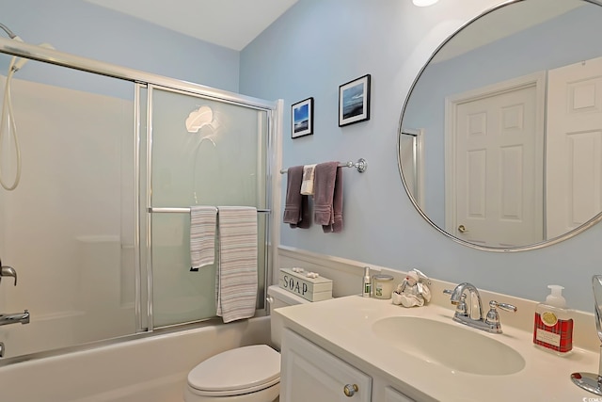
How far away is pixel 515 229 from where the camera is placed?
3.31ft

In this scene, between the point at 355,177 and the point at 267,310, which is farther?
the point at 267,310

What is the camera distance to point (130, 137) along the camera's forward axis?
216 centimetres

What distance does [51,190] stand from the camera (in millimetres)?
1991

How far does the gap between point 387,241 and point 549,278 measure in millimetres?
593

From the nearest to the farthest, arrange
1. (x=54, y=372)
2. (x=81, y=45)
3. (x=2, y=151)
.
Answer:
(x=54, y=372) < (x=2, y=151) < (x=81, y=45)

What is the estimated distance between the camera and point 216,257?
192cm

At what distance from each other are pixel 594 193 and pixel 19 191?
103 inches

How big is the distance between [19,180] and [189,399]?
152 centimetres

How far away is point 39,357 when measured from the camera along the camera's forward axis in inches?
58.0

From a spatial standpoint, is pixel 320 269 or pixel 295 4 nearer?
pixel 320 269

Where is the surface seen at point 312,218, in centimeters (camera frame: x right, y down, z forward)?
(7, 10, 183)

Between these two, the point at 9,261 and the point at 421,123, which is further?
the point at 9,261

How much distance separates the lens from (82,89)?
6.91ft

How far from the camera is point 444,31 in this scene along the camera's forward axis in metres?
1.22

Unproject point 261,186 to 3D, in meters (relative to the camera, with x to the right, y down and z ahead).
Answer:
(-0.26, -0.09, 2.15)

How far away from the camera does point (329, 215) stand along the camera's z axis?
5.19 ft

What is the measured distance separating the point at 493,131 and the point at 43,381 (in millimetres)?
2121

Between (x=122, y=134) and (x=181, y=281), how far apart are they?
1086 mm

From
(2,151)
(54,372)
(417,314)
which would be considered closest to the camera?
(417,314)

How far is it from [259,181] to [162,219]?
645 millimetres

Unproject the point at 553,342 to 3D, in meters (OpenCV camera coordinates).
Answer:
(0.65, 0.36, 0.83)

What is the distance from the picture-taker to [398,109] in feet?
4.54
